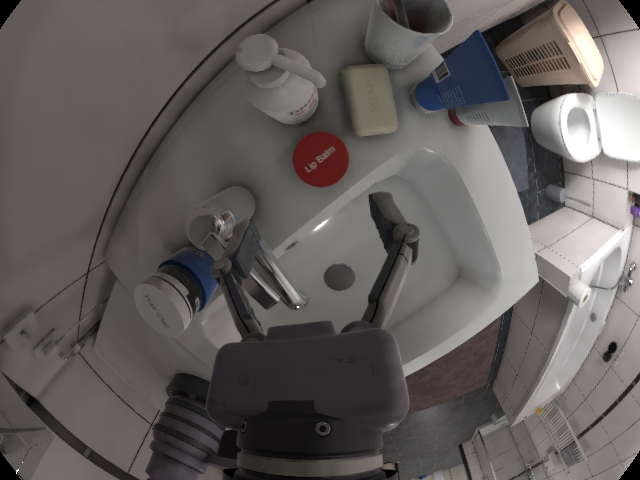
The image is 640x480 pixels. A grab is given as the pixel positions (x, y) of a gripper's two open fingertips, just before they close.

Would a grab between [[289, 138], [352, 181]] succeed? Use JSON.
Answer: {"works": false, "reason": "blocked"}

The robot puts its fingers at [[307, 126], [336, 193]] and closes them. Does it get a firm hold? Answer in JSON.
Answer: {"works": false, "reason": "blocked"}

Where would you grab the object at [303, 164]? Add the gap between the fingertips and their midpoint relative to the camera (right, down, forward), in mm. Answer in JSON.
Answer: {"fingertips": [[284, 165], [359, 154]], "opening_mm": 85, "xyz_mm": [2, -89, 244]}

